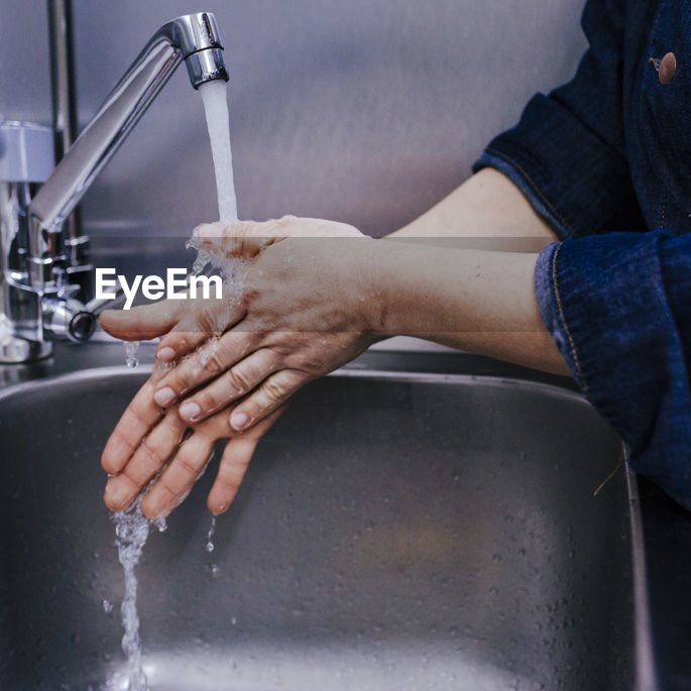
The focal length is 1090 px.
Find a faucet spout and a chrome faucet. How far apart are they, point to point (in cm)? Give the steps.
Faucet spout: at (125, 116), depth ~ 71.9 cm
Chrome faucet: at (42, 217), depth ~ 78.6 cm
Difference in the image plane ~ 9.2 cm
Depth difference = 78.6 - 71.9 = 6.7 cm
Straight-line distance = sqrt(difference in the image plane**2 + depth difference**2) = sqrt(9.2**2 + 6.7**2) = 11.4 cm
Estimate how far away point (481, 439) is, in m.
0.78
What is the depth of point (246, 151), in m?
0.92
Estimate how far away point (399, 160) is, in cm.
88.7
